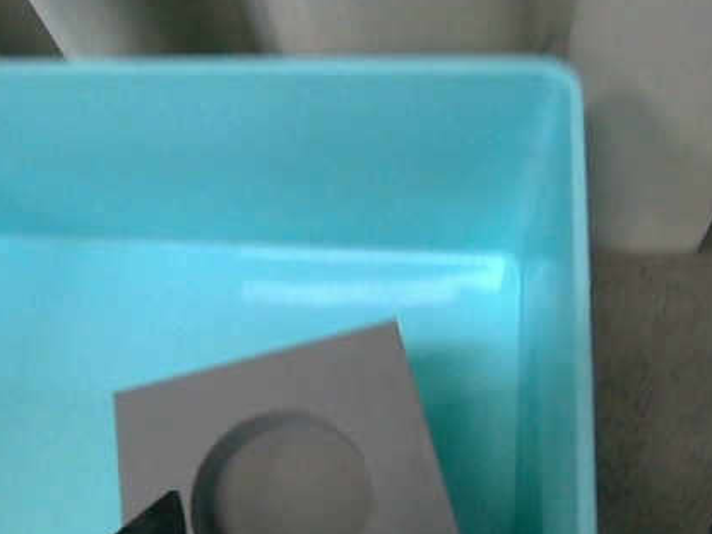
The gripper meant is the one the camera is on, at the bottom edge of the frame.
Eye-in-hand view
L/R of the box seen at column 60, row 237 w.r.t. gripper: left
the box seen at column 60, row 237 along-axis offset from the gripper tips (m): 0.247
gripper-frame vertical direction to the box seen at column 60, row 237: down
